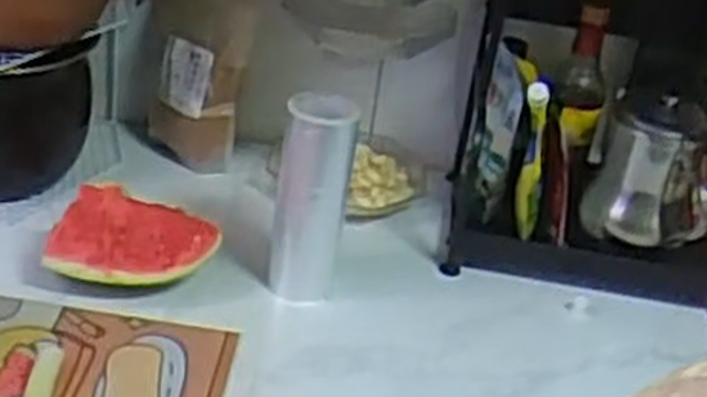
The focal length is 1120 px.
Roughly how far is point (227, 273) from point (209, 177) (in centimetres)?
22.2

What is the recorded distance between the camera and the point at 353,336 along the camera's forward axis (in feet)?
3.46

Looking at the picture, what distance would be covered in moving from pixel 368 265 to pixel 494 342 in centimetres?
16.2

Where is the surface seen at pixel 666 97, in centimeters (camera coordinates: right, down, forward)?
(33.4, -10.8, 120.4)

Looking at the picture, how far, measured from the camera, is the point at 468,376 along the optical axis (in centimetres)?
102.4

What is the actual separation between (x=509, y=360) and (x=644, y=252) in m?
0.25

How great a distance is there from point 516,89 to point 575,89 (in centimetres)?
7.2

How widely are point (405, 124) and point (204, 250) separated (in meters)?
0.40

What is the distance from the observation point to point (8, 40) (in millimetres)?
1100

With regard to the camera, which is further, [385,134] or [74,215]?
[385,134]

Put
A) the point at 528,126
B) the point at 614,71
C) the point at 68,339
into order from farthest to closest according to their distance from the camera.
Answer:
the point at 614,71
the point at 528,126
the point at 68,339

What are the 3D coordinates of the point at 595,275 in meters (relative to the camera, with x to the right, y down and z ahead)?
(0.258, 0.082, 1.199)

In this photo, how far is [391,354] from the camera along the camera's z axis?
1029mm

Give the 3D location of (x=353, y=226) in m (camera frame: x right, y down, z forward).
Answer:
(0.000, 0.030, 1.233)

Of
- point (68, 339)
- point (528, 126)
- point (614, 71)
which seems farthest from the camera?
point (614, 71)

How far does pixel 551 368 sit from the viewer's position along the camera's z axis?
105.8 cm

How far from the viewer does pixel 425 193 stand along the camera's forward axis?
4.309 ft

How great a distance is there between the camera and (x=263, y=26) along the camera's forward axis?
1.29m

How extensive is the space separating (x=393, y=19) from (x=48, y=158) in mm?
400

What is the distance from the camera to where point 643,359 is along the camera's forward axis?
1.09 meters

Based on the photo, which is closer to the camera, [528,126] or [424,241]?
[528,126]

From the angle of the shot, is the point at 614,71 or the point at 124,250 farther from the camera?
the point at 614,71

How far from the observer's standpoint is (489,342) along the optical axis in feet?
3.55
